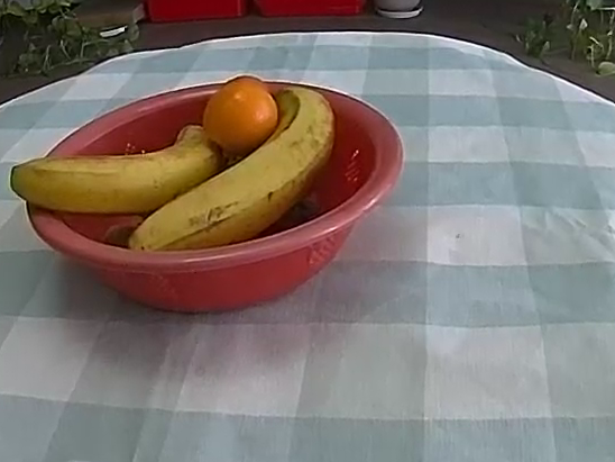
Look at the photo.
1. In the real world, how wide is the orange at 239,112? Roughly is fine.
approx. 4 cm
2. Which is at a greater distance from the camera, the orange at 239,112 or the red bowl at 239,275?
the orange
